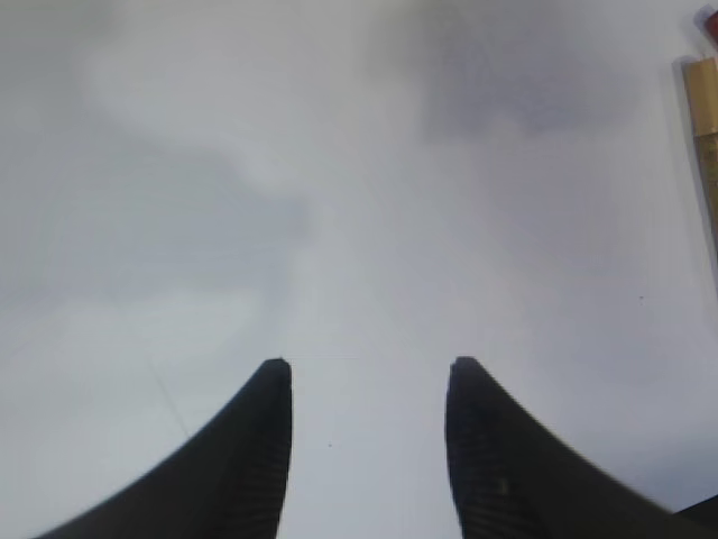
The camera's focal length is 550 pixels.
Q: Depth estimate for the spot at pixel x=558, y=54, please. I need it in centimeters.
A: About 24.7cm.
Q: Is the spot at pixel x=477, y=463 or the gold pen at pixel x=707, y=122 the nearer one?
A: The spot at pixel x=477, y=463.
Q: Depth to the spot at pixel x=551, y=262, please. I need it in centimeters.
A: About 25.5cm.
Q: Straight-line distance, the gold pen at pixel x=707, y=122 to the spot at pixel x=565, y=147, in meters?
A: About 0.061m.
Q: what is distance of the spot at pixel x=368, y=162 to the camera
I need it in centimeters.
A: About 24.6cm.
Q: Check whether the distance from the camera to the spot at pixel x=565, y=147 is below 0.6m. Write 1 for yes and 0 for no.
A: 1
